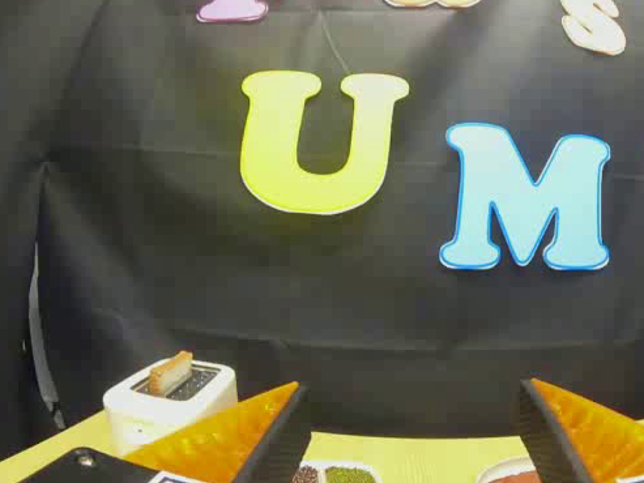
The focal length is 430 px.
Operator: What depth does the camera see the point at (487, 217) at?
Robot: Approx. 26 inches
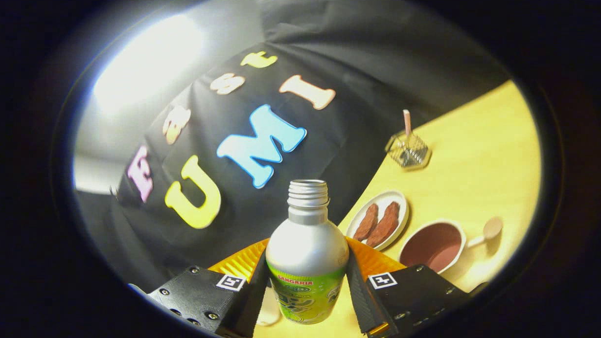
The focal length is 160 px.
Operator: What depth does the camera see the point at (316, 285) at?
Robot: Approx. 3 inches
